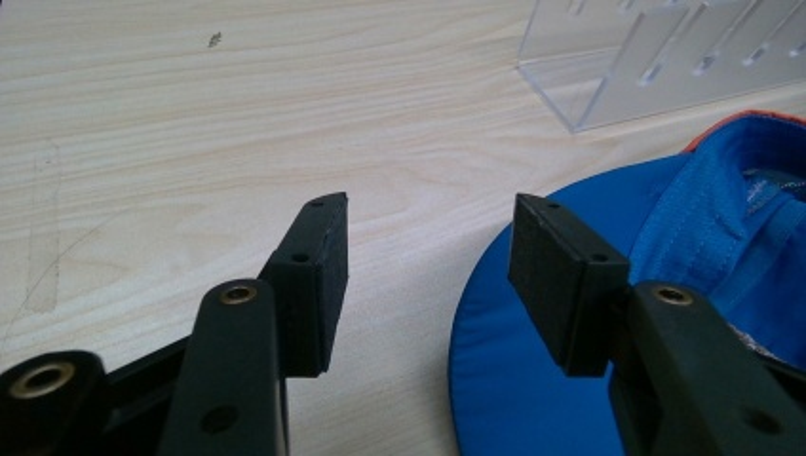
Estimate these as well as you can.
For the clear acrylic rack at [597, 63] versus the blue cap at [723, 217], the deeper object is the clear acrylic rack.
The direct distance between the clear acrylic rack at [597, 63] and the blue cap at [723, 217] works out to 0.154 m.
